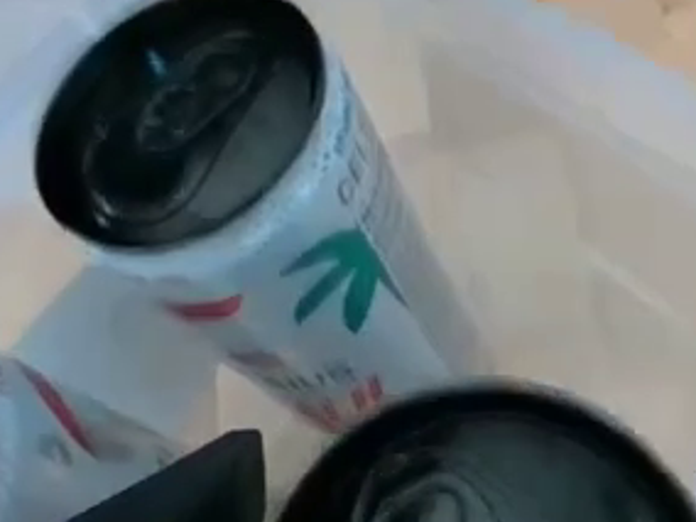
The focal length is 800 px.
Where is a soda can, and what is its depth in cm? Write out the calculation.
Position in the image: (214, 165)
Edge pixels: (132, 276), (383, 152)
Size in the image = sqrt((383 - 132)**2 + (276 - 152)**2) = 280 px
True size ~ 4.7 cm
Distance from the camera = focal length * true size / size in the image = 800 * 4.7 / 280 = 13.4 cm
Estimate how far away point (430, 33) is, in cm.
33.0
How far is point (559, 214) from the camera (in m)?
0.284
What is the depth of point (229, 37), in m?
0.137
